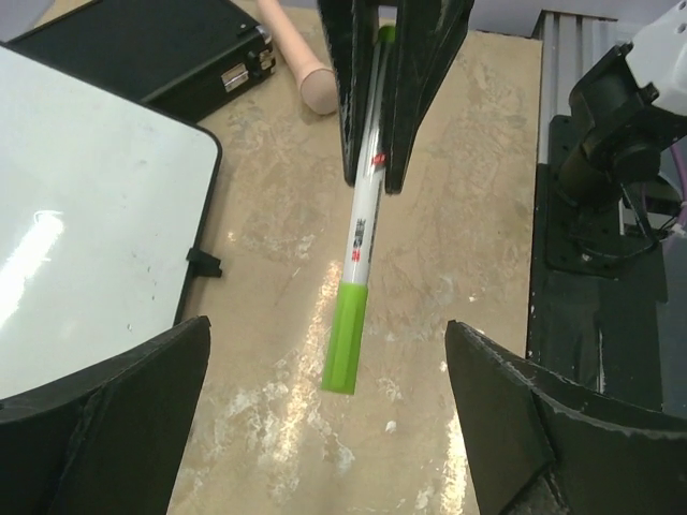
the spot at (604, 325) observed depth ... 38.1 cm.
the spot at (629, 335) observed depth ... 37.6 cm.
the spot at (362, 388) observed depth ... 36.7 cm.
